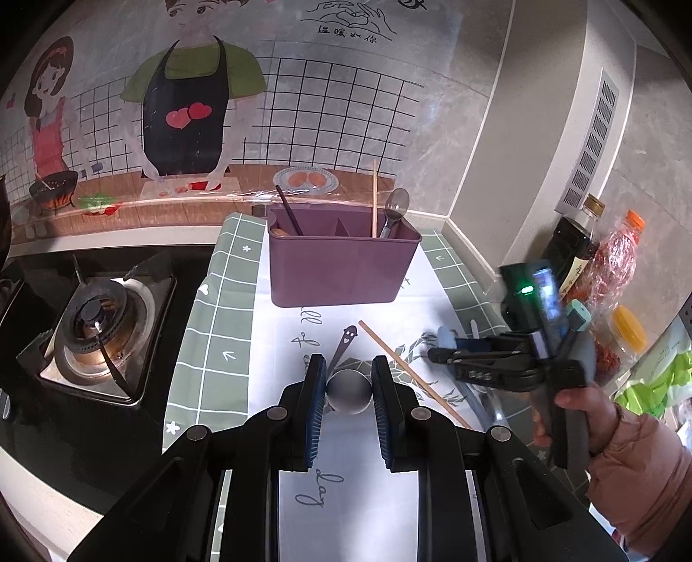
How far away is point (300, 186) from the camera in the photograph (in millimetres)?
447

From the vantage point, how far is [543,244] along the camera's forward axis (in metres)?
0.375

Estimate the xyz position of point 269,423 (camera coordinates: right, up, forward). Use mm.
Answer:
(-23, -39, 70)

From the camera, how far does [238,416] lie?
218 mm

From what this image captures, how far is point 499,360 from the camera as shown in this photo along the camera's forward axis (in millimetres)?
198

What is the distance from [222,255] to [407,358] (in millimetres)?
295

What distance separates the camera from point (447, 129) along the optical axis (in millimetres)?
403

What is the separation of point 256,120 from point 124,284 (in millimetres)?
325

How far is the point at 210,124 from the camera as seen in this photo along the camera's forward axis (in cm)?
33.0

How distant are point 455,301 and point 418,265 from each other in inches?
3.78

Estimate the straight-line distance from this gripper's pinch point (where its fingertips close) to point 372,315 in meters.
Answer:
0.232

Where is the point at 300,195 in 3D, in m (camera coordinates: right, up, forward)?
(-0.085, 0.176, 0.457)

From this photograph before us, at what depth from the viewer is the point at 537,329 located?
0.170 metres

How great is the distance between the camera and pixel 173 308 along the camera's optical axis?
0.952 feet

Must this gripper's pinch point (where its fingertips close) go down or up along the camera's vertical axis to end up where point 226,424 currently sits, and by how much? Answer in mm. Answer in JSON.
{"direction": "down", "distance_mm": 88}

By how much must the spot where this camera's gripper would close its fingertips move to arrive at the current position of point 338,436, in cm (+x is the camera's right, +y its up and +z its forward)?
(-0.8, -10.4, 9.9)

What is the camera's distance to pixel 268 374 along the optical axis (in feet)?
0.871

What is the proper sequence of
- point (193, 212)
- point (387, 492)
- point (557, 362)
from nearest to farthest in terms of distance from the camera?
point (557, 362) → point (387, 492) → point (193, 212)

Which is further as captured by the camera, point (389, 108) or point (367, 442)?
point (389, 108)

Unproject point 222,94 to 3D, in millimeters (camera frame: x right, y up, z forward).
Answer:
(-198, 312, 300)

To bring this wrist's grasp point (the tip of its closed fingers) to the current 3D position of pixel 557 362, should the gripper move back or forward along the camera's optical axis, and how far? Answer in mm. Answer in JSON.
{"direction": "forward", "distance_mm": 20}

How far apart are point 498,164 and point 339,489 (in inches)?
20.70

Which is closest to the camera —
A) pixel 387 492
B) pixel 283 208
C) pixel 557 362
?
pixel 557 362

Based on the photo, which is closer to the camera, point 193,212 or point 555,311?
point 555,311

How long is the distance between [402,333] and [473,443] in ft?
0.941

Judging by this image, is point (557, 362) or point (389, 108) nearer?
point (557, 362)

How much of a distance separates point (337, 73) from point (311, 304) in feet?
1.188
